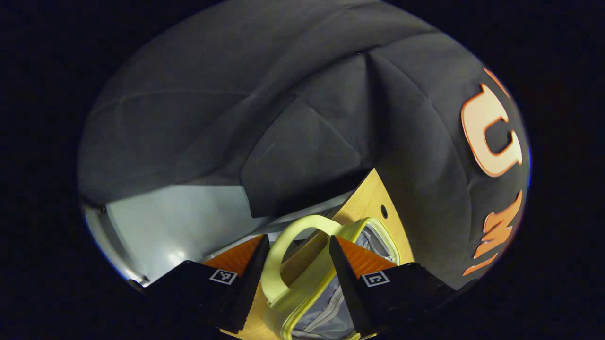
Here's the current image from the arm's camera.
Need depth of the wooden table near (366,198) from the camera. Answer in cm.
42.9
Looking at this photo, would you say point (185,242) is nearer to the camera than point (346,253)? True or false?
false
Say the depth of point (357,106). Answer in cm.
48.0
